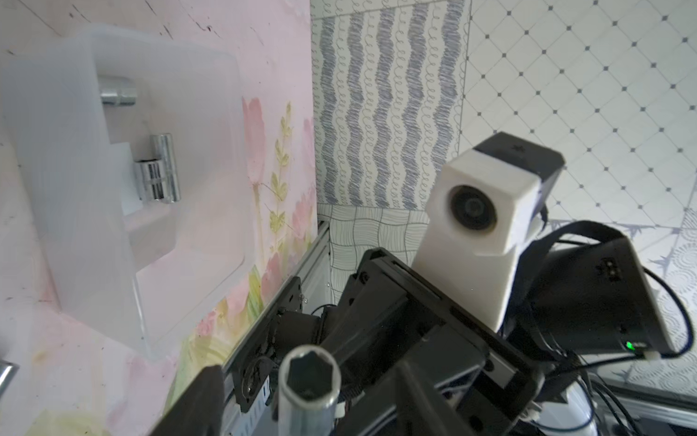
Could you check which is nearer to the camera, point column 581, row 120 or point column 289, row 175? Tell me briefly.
Point column 289, row 175.
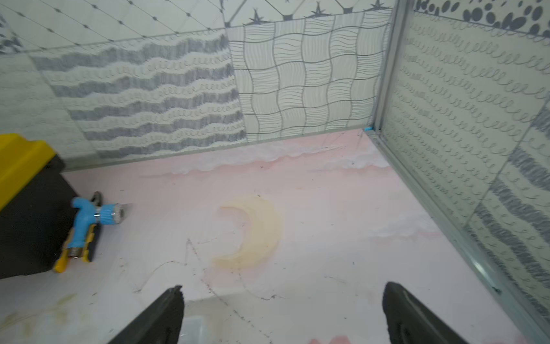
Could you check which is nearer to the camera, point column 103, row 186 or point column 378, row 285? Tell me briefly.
Point column 378, row 285.
